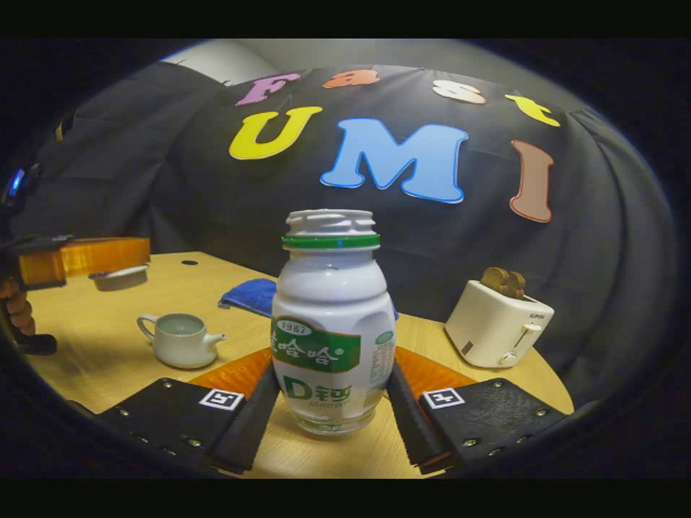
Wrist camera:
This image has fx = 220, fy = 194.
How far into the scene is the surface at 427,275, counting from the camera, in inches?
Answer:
19.4 inches
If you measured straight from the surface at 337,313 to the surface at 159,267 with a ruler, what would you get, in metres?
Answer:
0.631 metres
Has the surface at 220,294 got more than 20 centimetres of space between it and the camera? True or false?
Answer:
true
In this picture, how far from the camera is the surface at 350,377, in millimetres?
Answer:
84 millimetres
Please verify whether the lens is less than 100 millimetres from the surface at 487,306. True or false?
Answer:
false
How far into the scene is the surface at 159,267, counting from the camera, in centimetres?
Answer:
44.2 centimetres
